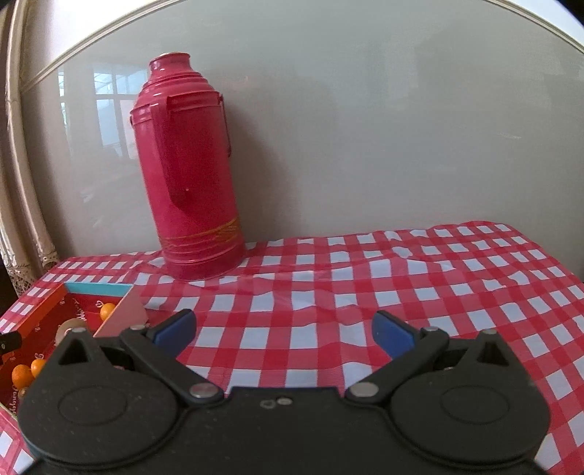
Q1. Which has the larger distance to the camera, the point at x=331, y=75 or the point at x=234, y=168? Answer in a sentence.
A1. The point at x=234, y=168 lies farther out.

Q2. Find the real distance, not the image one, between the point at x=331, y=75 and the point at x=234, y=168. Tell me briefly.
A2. About 25.3 centimeters apart.

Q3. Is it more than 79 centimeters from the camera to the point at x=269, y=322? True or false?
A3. False

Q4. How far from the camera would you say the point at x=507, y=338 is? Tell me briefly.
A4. About 21.9 centimeters.

